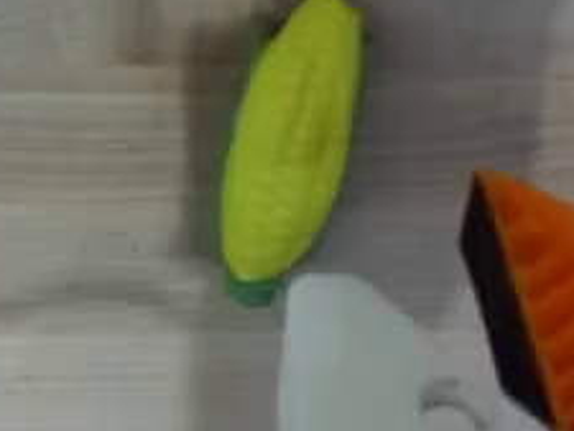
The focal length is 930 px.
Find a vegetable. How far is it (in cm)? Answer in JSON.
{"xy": [289, 138], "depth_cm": 25.8}
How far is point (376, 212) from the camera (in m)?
0.30
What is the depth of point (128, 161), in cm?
28.4
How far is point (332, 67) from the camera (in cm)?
25.3
